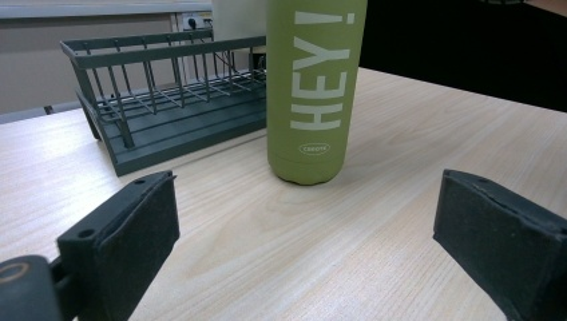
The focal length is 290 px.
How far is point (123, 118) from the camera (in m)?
0.254
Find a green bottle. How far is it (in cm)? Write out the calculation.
Location: (314, 86)
Edge pixels: (266, 92), (353, 92)
Span in the image = 353 - 266 = 87 px
Real span ≈ 6.5 cm
Distance from the camera = focal length · real span / span in the image = 290 · 6.5 / 87 = 21.7 cm
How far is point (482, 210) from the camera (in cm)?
7.6
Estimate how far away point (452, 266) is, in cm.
17.7
